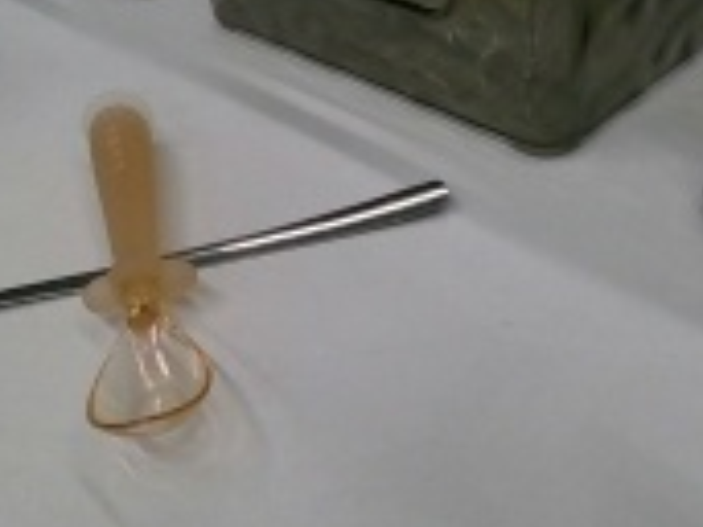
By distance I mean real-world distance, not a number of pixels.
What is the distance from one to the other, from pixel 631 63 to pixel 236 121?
11.3 centimetres

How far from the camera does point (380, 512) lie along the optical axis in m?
0.17

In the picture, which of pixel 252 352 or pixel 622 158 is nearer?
pixel 252 352

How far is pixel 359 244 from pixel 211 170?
0.06 meters

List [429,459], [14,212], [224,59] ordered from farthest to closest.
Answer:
[224,59]
[14,212]
[429,459]

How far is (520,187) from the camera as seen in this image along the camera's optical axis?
23.8 centimetres

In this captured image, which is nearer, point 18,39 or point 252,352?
point 252,352

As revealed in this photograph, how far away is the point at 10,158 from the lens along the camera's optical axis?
0.27m

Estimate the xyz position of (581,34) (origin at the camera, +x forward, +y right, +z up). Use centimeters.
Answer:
(22.5, 5.5, 5.5)

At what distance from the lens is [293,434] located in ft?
0.60

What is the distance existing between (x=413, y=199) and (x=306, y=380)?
0.06 metres

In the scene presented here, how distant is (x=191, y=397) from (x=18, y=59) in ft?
0.62

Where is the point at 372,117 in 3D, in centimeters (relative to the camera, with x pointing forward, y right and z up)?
(26.9, 0.5, 4.3)

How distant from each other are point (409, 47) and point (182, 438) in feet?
0.43

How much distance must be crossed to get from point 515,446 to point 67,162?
16.4 centimetres

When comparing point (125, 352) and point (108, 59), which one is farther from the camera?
point (108, 59)

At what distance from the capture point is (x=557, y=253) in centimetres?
21.8

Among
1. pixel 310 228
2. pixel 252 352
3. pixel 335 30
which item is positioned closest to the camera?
pixel 252 352

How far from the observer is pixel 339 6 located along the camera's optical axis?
269mm

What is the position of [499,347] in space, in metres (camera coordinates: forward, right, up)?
(0.197, 0.032, -0.018)

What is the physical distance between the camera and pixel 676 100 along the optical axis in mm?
259

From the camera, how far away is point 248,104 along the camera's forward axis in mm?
282

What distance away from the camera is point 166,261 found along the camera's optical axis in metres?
0.21
